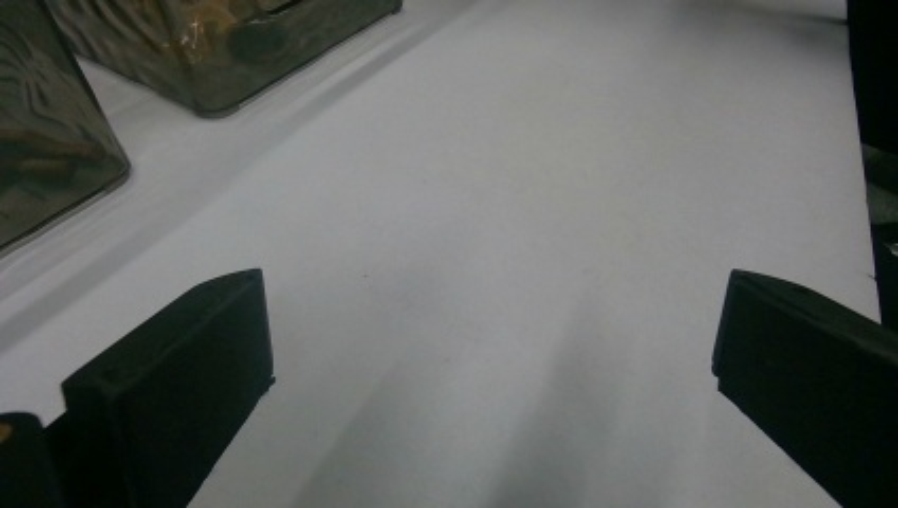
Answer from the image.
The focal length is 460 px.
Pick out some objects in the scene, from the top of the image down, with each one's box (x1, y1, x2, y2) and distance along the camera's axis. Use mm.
- clear plastic bin: [51, 0, 402, 116]; 177 mm
- clear plastic bin: [0, 0, 129, 252]; 143 mm

